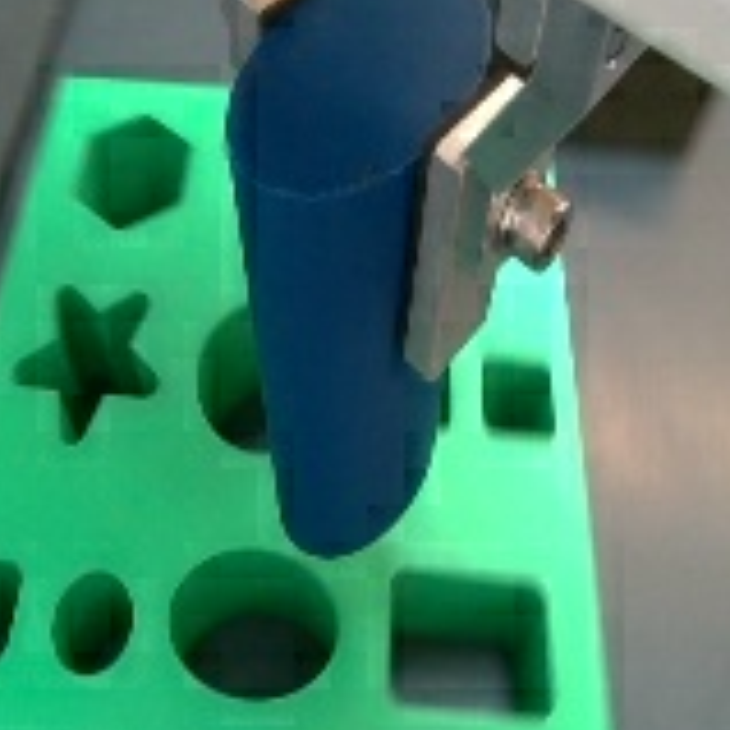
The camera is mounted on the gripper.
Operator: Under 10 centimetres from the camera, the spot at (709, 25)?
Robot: Yep
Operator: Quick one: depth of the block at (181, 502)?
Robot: 24.8 centimetres
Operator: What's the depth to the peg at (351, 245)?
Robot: 12.1 centimetres
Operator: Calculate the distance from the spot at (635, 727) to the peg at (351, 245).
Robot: 22.1 centimetres
